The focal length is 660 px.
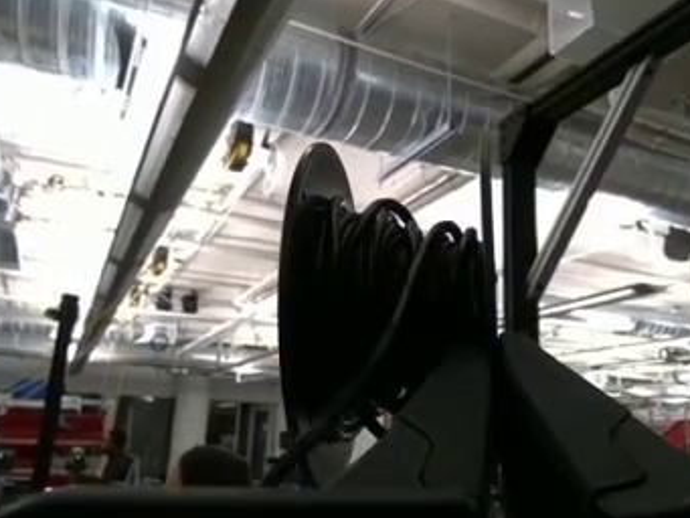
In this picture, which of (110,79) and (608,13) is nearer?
(608,13)

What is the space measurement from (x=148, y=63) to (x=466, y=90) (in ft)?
4.261

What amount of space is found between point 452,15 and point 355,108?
0.574 meters

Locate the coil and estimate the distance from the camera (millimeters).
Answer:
(373, 296), 115 millimeters

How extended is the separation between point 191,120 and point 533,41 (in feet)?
5.148

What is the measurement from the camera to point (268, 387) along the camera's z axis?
5708mm

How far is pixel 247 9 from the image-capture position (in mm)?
1532

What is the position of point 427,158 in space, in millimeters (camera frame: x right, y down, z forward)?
(387, -459, 2982)

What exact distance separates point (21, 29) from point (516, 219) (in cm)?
220.7

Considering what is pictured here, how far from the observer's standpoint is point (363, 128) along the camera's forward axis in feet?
9.078

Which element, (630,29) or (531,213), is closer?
(531,213)

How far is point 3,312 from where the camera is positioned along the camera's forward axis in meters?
5.944

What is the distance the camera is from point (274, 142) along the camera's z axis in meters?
3.651

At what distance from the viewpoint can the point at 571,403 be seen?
0.074 m

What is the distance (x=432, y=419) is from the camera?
73 mm

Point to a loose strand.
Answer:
(320, 421)

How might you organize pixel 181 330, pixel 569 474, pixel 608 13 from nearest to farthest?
1. pixel 569 474
2. pixel 608 13
3. pixel 181 330

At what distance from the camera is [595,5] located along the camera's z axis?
6.002ft

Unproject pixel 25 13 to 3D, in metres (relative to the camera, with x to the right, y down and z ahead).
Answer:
(-1.072, -0.835, 2.354)
